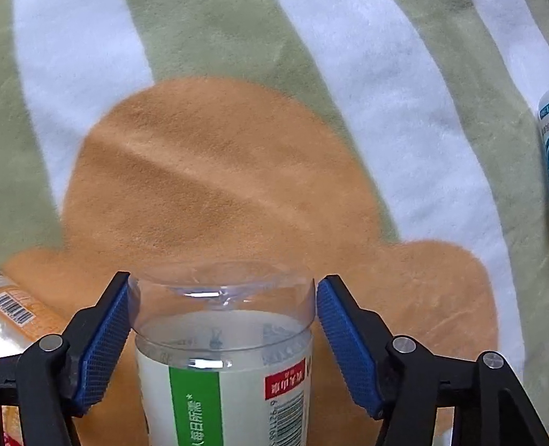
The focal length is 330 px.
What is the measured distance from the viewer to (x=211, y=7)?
0.428ft

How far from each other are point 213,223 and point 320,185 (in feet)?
0.155

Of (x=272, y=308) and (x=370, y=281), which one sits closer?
(x=272, y=308)

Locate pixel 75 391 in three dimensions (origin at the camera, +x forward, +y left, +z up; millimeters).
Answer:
(61, 46, -42)

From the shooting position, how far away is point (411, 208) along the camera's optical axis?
0.464ft

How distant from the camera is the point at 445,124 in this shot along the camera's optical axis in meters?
0.146

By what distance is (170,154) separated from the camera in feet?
0.430

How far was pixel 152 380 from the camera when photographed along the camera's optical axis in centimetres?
8.4

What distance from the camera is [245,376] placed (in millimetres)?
81

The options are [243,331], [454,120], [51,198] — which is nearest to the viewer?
[243,331]

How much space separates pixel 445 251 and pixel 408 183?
3.8cm

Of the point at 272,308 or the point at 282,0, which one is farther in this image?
the point at 282,0

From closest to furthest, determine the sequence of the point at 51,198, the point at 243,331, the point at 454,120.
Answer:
the point at 243,331 → the point at 51,198 → the point at 454,120

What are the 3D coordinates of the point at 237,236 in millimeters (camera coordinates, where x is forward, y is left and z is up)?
(135, 15, -6)

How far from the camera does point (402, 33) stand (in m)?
0.142

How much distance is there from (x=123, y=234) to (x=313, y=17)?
133 mm

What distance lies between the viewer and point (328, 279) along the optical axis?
114 mm

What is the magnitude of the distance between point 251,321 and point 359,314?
0.111ft

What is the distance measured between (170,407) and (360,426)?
0.105m

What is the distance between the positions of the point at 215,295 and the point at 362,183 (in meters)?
0.083

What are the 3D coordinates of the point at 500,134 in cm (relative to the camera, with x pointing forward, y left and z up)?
(15.3, -13.3, 4.7)

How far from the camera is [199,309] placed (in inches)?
3.38

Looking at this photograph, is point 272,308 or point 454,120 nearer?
point 272,308
